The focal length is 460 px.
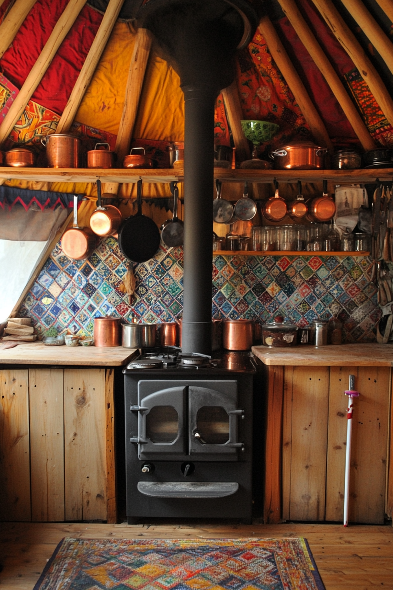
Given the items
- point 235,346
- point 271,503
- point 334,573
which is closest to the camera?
point 334,573

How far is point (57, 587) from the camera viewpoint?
2075 millimetres

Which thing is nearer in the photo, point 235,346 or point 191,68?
point 191,68

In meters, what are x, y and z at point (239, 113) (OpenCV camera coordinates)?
(0.30, -1.25, 3.15)

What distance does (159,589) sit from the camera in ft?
6.80

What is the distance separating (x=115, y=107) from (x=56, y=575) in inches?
112

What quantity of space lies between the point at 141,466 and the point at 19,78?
2577 millimetres

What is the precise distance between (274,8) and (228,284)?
5.93ft

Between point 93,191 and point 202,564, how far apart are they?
2541 millimetres

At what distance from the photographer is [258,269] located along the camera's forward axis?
3434 mm

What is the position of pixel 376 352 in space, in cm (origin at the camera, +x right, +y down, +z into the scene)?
(113, 36, 287)

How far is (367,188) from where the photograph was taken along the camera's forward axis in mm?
3370

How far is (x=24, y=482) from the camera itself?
2679mm

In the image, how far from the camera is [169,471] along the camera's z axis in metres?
2.60

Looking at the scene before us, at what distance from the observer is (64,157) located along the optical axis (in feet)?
10.2

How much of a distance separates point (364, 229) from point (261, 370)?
1.31 meters

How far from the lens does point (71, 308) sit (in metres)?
3.47

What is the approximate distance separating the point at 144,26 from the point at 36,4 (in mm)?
709

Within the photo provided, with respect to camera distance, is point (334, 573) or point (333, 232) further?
point (333, 232)

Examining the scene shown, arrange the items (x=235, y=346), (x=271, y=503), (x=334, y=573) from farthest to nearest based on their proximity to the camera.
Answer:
(x=235, y=346), (x=271, y=503), (x=334, y=573)

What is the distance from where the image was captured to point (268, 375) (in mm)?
2688

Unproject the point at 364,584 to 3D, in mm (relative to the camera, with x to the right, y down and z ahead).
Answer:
(787, 1353, 2122)

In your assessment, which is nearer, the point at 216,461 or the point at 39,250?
the point at 216,461
